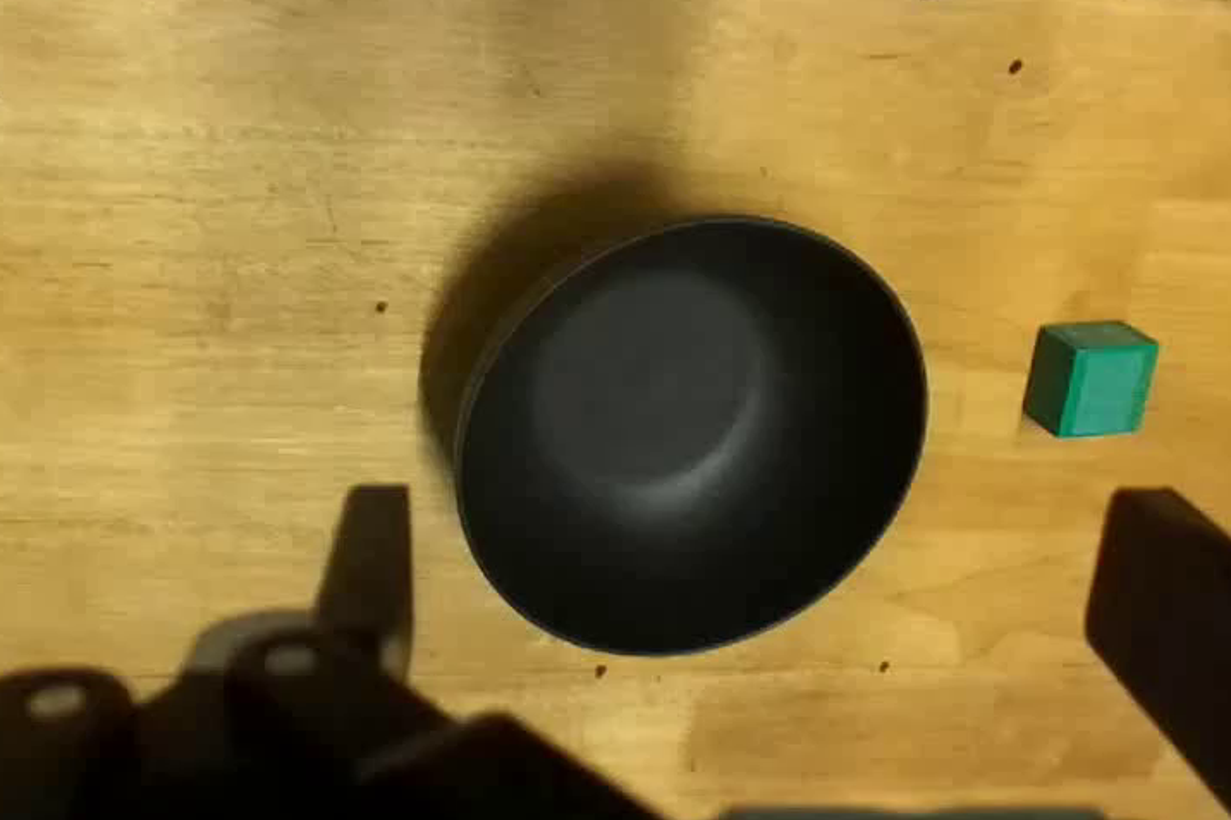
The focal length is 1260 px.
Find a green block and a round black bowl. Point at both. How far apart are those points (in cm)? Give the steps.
Green block: at (1092, 380), depth: about 48.7 cm
Round black bowl: at (693, 434), depth: about 48.5 cm
Difference in the image plane: about 15.5 cm
Depth difference = 48.7 - 48.5 = 0.2 cm
Total distance = sqrt(difference in the image plane^2 + depth difference^2) = sqrt(15.5^2 + 0.2^2) = 15.5 cm
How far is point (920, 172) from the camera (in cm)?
46.0
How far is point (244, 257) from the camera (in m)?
0.430
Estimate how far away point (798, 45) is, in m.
0.434
